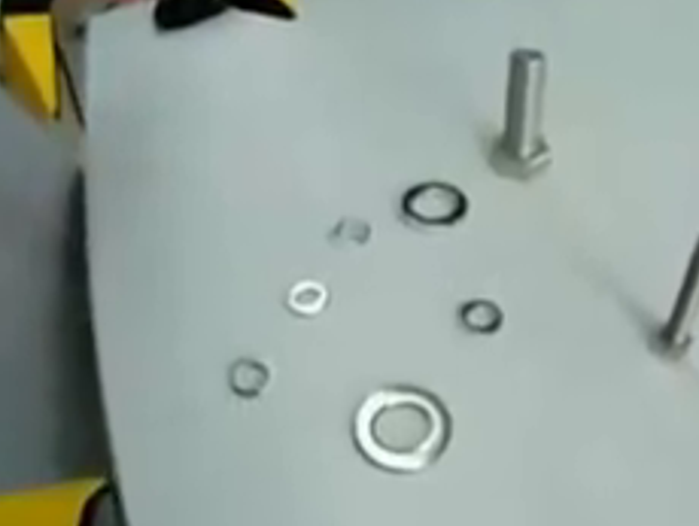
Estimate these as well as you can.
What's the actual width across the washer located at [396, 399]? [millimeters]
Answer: About 34 mm.
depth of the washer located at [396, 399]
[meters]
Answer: 0.234 m, roughly.
